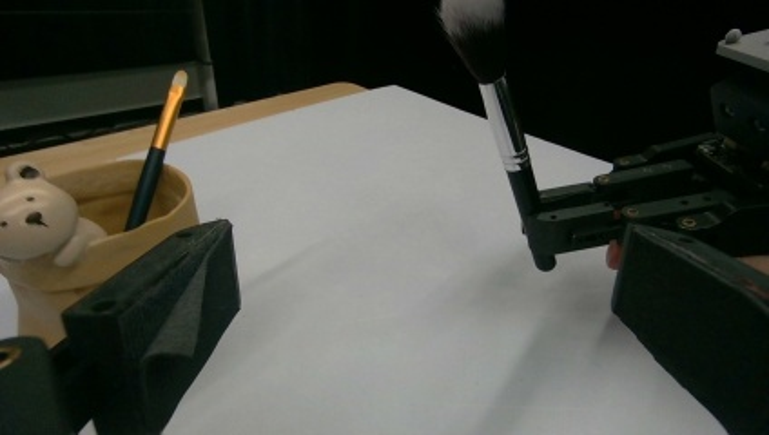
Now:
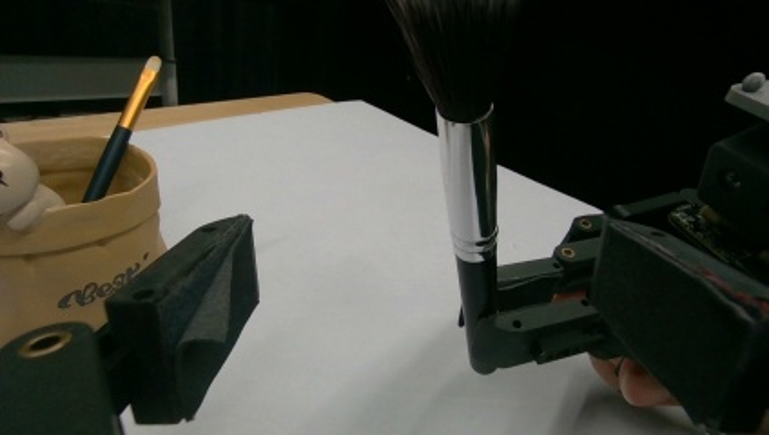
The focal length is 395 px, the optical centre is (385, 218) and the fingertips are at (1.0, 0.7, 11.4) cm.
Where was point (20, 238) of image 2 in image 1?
[68, 274]
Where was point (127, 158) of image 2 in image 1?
[164, 178]
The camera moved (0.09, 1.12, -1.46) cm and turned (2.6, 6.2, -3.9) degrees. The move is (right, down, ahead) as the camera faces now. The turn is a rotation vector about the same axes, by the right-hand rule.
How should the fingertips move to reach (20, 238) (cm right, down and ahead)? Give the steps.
Same point in image 1: (68, 274)
Lens distortion: small
Without the rotation = (68, 274) rotated by (-2.6, -6.2, 3.9) degrees = (-16, 273)
Parallax in x = -16 - 20 = -36 px
Pixels from centre = -16 - 385 = -401 px
Depth = (focal length · move right - pixels from centre · move ahead) / parallax = (395 · 0.09 - (-401) · (-1.46)) / (-36) = (35.55 - 585.46) / (-36) = -549.91 / (-36) = 15.3 cm
Right of the camera ≈ -14.3 cm
Down from the camera ≈ 0.8 cm
From the fingertips = (right, down, depth) - fingertips = (-14.3, 0.8, 15.3) - (1.0, 0.7, 11.4) = (-15.3, 0.1, 3.9) cm
Is that point where the fingertips would close? no
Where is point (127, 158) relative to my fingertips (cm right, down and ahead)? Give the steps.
Same point in image 1: (164, 178)
Lens distortion: small
Without the rotation = (164, 178) rotated by (-2.6, -6.2, 3.9) degrees = (108, 176)
Parallax in x = 108 - 127 = -19 px
Pixels from centre = 108 - 385 = -277 px
Depth = (focal length · move right - pixels from centre · move ahead) / parallax = (395 · 0.09 - (-277) · (-1.46)) / (-19) = (35.55 - 404.42) / (-19) = -368.87 / (-19) = 19.4 cm
Right of the camera = (x - centre x) · depth / focal length = (127 - 385) · 19.4 / 395 = -12.7 cm
Down from the camera = (y - centre y) · depth / focal length = (158 - 218) · 19.4 / 395 = -2.9 cm
From the fingertips = (right, down, depth) - fingertips = (-12.7, -2.9, 19.4) - (1.0, 0.7, 11.4) = (-13.7, -3.6, 8.0) cm
Is that point where the fingertips would close? no
